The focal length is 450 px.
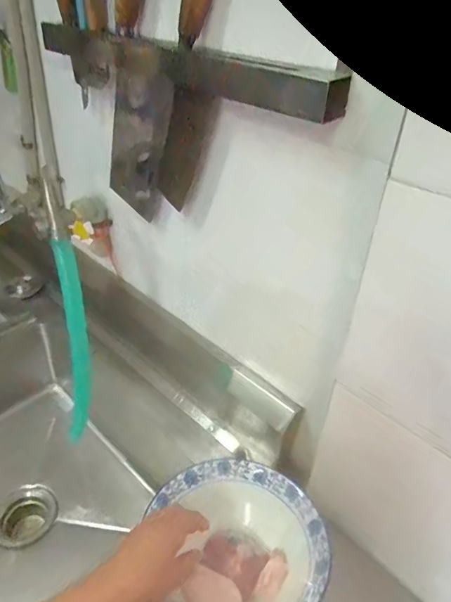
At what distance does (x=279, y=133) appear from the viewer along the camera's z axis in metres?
0.50

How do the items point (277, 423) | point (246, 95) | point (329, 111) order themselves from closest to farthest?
point (329, 111)
point (246, 95)
point (277, 423)

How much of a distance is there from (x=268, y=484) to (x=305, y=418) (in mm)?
104

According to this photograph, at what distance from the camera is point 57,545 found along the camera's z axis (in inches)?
30.72

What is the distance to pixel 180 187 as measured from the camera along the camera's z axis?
0.62 m

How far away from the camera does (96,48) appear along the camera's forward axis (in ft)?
2.04

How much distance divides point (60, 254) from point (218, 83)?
0.908ft

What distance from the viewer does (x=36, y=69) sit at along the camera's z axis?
84.4 cm

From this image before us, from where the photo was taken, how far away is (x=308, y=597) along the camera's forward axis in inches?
18.95

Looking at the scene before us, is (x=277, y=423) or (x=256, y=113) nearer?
(x=256, y=113)

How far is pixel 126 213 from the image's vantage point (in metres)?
0.77

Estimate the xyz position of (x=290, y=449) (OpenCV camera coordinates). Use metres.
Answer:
(0.098, 0.224, 0.677)

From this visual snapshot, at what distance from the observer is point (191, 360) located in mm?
973

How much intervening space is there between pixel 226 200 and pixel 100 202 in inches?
12.08

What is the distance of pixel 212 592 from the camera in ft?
1.64

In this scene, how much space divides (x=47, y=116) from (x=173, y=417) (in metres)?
0.66

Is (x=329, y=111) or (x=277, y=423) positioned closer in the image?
(x=329, y=111)

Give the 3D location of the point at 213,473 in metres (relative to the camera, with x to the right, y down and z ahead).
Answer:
(-0.016, 0.233, 0.605)

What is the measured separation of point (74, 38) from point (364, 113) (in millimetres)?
471

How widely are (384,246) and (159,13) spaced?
1.311 feet

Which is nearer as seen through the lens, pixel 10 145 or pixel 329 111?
pixel 329 111

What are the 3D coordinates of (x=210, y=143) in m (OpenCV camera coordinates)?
(-0.019, -0.199, 0.565)

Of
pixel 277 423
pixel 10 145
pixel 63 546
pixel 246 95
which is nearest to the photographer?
pixel 246 95
